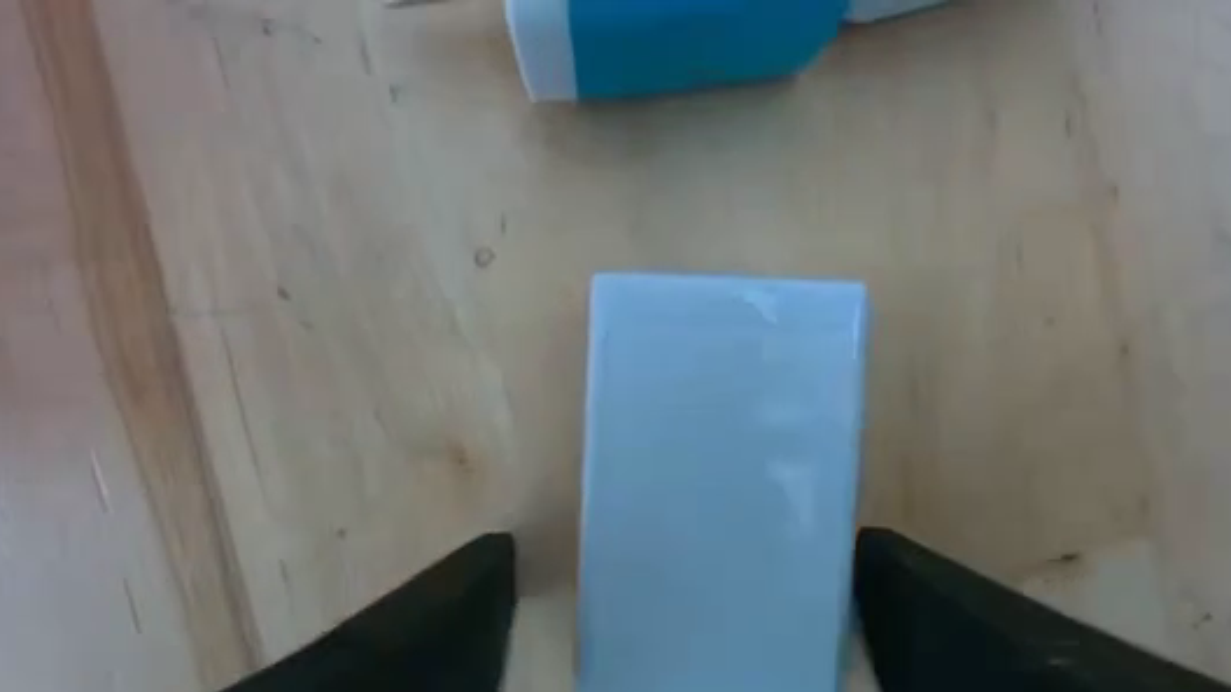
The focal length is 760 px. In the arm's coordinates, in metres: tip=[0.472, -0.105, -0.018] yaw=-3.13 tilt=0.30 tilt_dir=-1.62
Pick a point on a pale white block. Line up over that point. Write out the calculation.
Pale white block: at (721, 513)
Where the gripper would land: (689, 557)
Offset right in the picture ≈ 0.001 m
Offset up in the picture ≈ 0.010 m
Picture right, in the arm's axes = (cos(yaw), sin(yaw)) = (cos(-3.13), sin(-3.13)) = (-1.000, -0.012)
Picture up, in the arm's axes = (-sin(yaw), cos(yaw)) = (0.012, -1.000)
Move = offset right × picture right + offset up × picture up = 0.001 × (-1.000, -0.012) + 0.010 × (0.012, -1.000) = (-0.001, -0.010) m
New position = tip + move = (0.472, -0.105) + (-0.001, -0.010) = (0.471, -0.115) m
Distance to move = √((-0.001)² + (-0.010)²) = 0.010 m
Lined up to begin with (within 0.02 m)? 0.010 < 0.02, so yes
